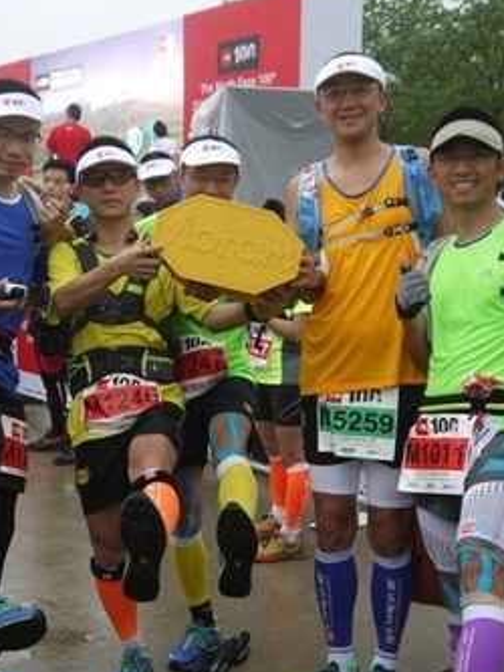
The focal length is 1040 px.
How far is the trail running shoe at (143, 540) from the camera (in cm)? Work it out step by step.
Opposite edges: (140, 490), (147, 602)
Real size across the view ≈ 26.1 cm
Size in pixels = √((147 − 140)² + (602 − 490)²) = 112 px
Depth = focal length × real size / size in pixels = 1040 × 26.1 / 112 = 242.4 cm
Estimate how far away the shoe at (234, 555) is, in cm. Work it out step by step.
Opposite edges: (237, 503), (237, 598)
Real size across the view ≈ 23.9 cm
Size in pixels = 598 − 503 = 95 px
Depth = focal length × real size / size in pixels = 1040 × 23.9 / 95 = 261.6 cm
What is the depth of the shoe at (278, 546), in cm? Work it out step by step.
Opposite edges: (256, 556), (306, 550)
Real size across the view ≈ 21.9 cm
Size in pixels = √((306 − 256)² + (556 − 550)²) = 50 px
Depth = focal length × real size / size in pixels = 1040 × 21.9 / 50 = 455.5 cm
